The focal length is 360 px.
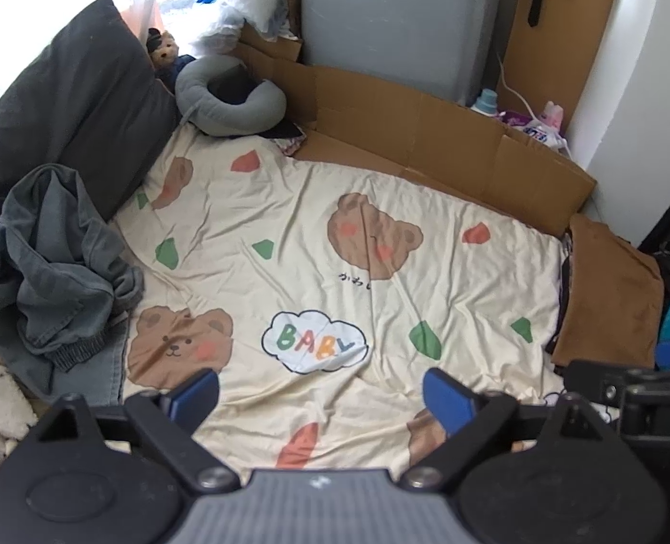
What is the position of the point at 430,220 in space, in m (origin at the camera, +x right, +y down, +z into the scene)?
(0.219, -0.119, 0.783)

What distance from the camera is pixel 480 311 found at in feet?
2.119

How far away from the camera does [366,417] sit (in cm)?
52.1

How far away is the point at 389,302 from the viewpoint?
654 mm

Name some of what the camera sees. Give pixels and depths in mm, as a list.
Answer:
- grey neck pillow (228, 101): 837 mm
- folded brown garment (610, 297): 542 mm
- cream sheet (304, 230): 749 mm
- crumpled grey garment (56, 264): 507 mm
- dark grey pillow (70, 111): 557 mm

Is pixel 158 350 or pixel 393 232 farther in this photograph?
pixel 393 232

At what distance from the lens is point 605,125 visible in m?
0.542

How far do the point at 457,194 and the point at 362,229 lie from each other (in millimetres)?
288

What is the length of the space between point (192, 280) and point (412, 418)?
1.592 feet

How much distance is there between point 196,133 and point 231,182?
0.640 feet

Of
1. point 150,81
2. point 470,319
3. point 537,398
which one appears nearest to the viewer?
point 537,398

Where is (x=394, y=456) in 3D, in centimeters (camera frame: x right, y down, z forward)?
(9.5, 28.6, 49.2)

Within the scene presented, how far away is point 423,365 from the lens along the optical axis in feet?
1.898

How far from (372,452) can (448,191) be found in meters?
0.641

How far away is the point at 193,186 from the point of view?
2.575 feet

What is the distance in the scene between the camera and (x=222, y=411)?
0.516 metres

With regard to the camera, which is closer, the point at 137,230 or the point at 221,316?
the point at 221,316

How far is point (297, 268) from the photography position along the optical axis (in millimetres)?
693
